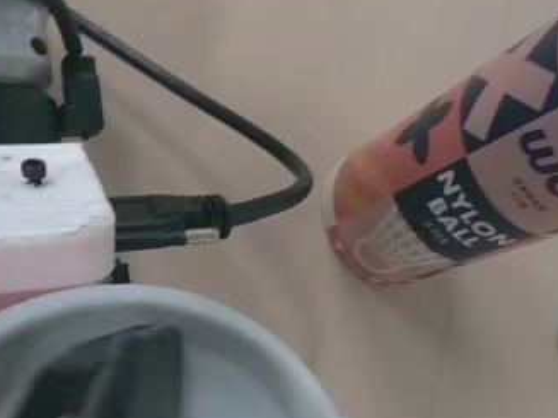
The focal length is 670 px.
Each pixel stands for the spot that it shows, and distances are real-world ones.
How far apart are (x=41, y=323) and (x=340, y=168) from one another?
22.4 cm

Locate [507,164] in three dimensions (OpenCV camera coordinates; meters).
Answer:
(0.074, -0.014, 0.216)

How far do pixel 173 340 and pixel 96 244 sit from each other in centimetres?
6.2

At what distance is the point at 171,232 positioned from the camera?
0.542 feet

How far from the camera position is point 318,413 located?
4.02 inches

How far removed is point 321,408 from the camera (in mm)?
102

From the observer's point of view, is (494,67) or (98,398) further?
(494,67)

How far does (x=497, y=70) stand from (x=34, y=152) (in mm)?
147

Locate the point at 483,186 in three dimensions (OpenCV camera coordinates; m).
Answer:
(0.069, -0.007, 0.227)

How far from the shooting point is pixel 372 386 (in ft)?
0.97

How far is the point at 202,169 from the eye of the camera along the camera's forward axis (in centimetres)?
28.8

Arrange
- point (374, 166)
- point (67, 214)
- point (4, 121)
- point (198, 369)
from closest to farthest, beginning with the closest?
point (198, 369)
point (67, 214)
point (4, 121)
point (374, 166)

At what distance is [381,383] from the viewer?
299 millimetres

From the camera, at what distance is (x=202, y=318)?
3.88 inches

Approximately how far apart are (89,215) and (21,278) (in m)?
0.02

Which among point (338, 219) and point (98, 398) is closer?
point (98, 398)

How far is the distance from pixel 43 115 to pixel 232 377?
0.443ft

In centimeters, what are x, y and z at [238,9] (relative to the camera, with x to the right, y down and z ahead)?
(-1.8, -9.0, 32.0)

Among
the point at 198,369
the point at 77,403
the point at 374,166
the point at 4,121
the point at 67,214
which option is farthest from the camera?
the point at 374,166

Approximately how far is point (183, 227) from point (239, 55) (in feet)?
0.54

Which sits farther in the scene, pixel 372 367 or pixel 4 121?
pixel 372 367

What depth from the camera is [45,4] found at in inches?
8.07

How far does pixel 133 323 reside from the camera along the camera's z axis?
9.7 cm
